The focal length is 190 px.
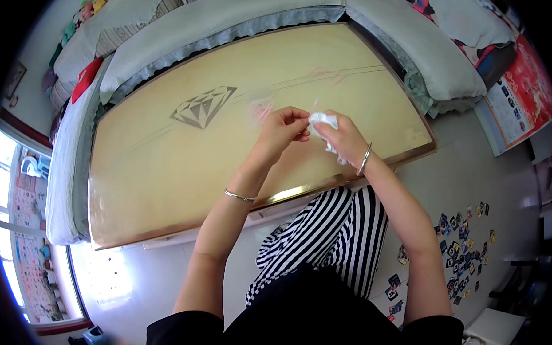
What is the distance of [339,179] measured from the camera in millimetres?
483

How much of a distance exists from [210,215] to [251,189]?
88 millimetres

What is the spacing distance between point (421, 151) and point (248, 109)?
0.499 metres

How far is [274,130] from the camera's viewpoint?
1.004ft

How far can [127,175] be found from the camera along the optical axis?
1.554 feet

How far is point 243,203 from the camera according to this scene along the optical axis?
32.0cm

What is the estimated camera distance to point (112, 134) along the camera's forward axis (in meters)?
0.535

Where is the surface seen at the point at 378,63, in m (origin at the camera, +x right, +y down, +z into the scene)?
(0.345, -0.378, 0.498)

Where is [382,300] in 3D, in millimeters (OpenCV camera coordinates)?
(543, 647, 682)

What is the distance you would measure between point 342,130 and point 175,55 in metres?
1.175

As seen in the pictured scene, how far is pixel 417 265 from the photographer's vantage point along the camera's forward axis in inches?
8.94

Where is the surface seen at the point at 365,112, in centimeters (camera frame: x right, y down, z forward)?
(23.8, -16.5, 45.0)

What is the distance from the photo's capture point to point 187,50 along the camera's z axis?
912 millimetres

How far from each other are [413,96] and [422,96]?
0.071 meters

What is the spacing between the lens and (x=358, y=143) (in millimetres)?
286

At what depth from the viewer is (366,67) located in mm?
496
